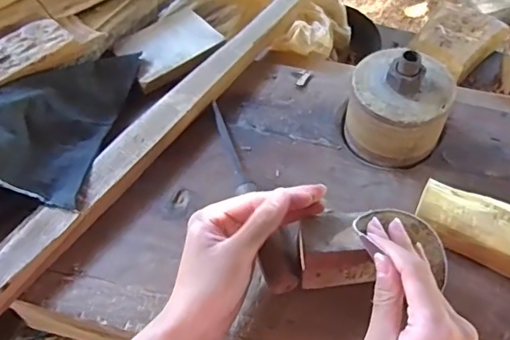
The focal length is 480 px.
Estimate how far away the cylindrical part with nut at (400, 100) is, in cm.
49.8
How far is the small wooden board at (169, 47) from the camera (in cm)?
60.3
